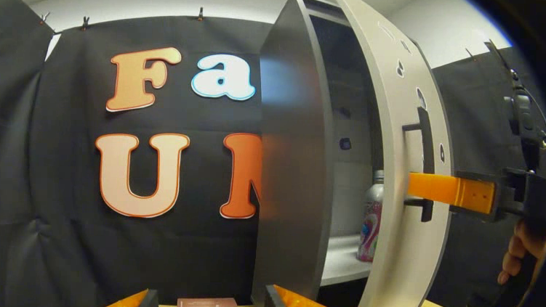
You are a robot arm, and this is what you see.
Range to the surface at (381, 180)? It's 0.460 meters away.
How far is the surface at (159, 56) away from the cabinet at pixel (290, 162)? About 0.739 meters apart.
